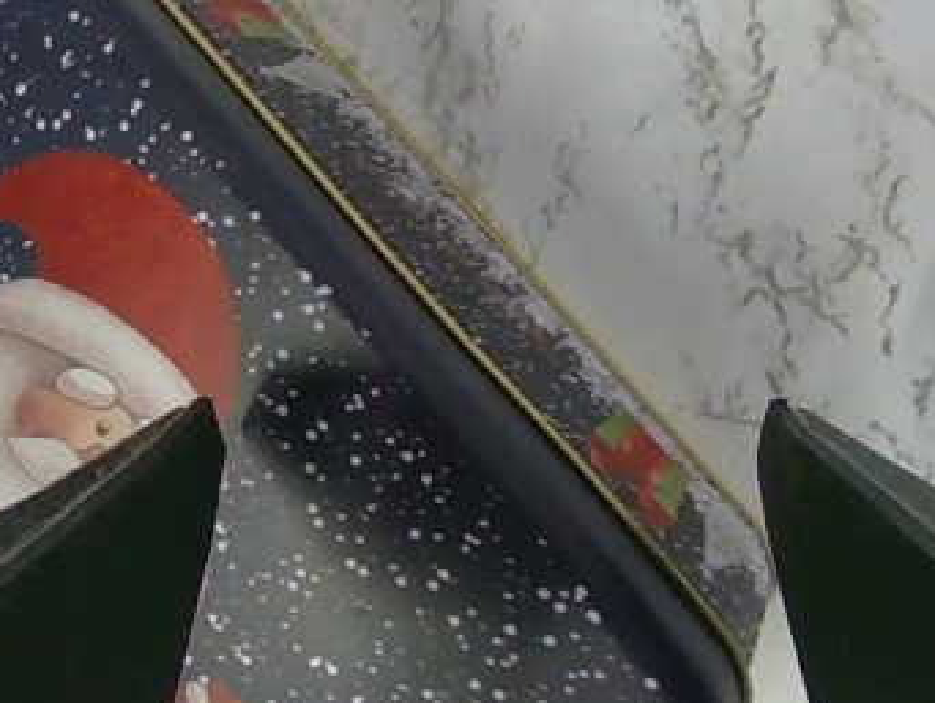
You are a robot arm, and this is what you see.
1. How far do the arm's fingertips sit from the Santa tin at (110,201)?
2.7 in.
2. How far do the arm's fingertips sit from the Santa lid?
2.3 in.
